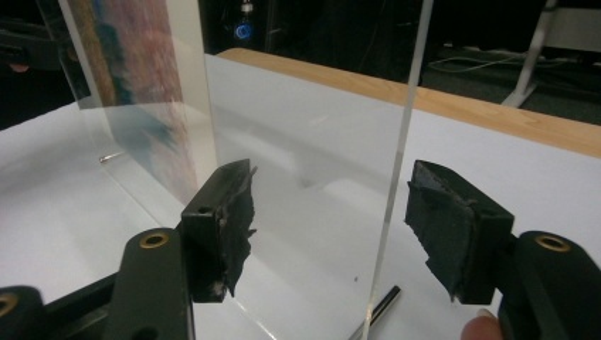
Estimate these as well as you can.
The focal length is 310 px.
In this image, the depth of the point at (430, 224) is roughly 0.087 m.
The Euclidean distance from the point at (486, 208) to the point at (30, 257) measures 0.329 m.
From the viewpoint of this photo, the point at (581, 70) is 1.590 m away.
As far as I can tell, the point at (579, 214) is 0.214 m from the camera.
